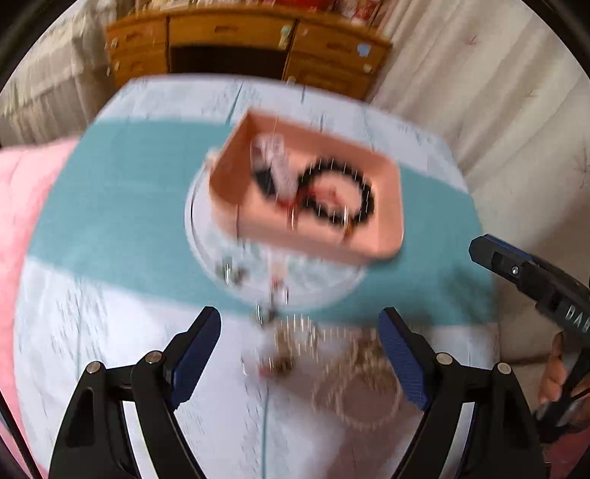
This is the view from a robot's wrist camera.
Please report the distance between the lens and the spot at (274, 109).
11.8 inches
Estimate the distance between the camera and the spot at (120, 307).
6.1 inches
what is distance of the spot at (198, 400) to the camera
5.6 inches
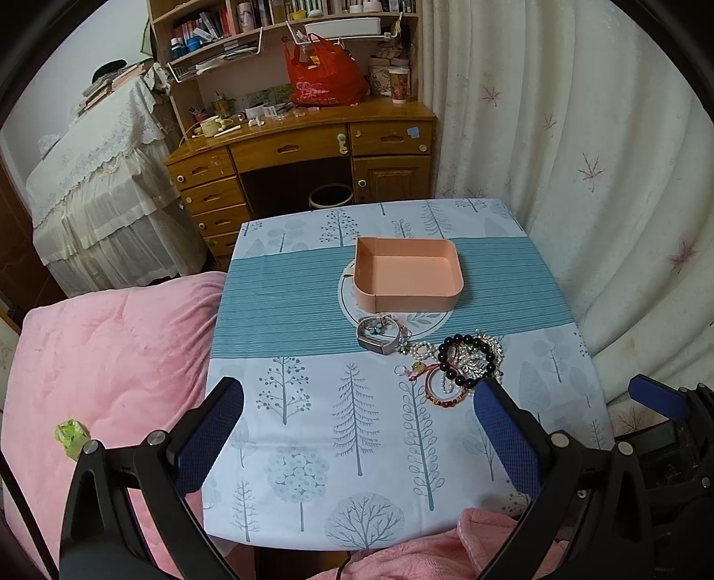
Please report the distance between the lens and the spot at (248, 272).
20.6 inches
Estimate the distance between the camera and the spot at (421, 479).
11.7 inches
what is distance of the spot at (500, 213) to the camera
22.8 inches
